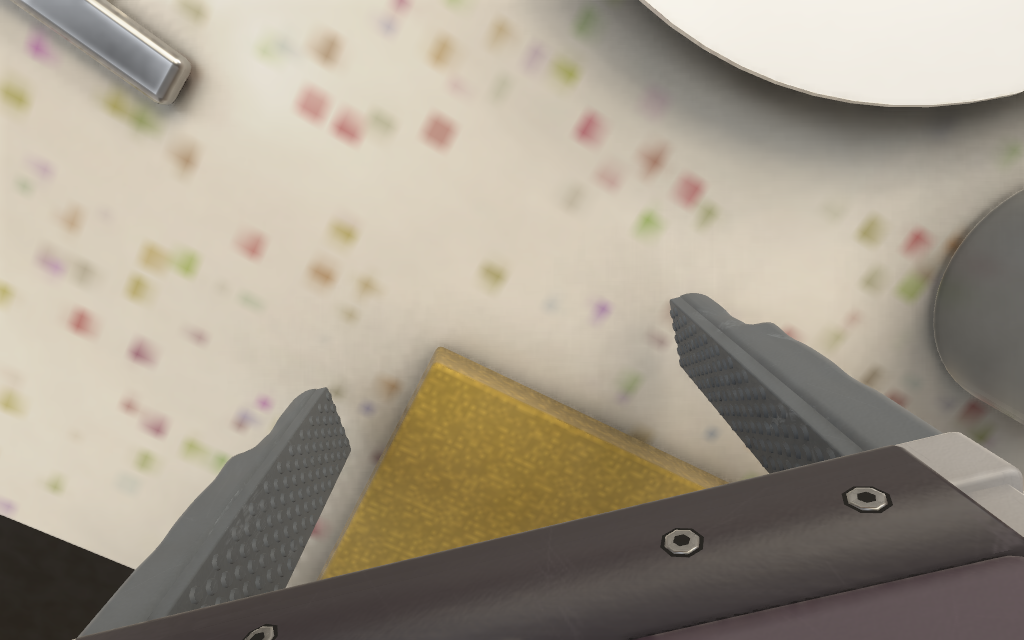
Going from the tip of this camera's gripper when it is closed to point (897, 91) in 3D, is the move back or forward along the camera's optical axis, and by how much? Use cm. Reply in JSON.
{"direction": "back", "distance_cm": 2.3}

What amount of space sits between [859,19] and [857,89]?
18mm

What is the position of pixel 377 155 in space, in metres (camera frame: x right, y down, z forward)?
(-0.043, -0.053, 0.184)

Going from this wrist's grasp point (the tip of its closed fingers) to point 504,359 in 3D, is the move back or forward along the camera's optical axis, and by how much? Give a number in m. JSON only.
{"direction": "forward", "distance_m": 0.022}

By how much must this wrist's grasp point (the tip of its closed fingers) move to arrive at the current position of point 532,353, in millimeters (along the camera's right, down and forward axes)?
(10, -6, 21)

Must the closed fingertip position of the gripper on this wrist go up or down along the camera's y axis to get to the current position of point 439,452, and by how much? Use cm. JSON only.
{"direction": "down", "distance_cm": 2.7}

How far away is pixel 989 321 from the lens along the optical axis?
17.7 cm

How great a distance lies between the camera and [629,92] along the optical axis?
7.09 inches

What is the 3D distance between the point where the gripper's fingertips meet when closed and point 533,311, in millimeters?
29

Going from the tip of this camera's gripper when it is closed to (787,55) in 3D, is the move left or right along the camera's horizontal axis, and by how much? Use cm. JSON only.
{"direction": "right", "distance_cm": 7.8}

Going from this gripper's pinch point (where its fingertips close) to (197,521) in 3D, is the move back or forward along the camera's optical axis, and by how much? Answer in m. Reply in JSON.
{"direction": "back", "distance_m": 0.065}

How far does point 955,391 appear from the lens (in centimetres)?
21.5

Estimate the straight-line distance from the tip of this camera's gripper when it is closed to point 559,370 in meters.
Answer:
0.030

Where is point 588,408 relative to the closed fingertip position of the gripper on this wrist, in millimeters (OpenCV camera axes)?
(31, 15, 28)

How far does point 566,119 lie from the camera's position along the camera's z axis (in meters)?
0.182

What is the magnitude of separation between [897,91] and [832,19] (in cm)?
2.8

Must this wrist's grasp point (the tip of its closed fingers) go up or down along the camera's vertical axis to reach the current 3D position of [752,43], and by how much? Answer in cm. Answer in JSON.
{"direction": "up", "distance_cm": 9.4}

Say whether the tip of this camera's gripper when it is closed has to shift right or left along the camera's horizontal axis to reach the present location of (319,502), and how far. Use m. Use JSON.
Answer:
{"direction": "left", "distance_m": 0.051}

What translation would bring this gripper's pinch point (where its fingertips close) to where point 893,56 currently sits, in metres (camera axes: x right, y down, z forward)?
(0.108, -0.091, -0.025)

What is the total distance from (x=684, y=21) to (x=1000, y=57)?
9.0cm
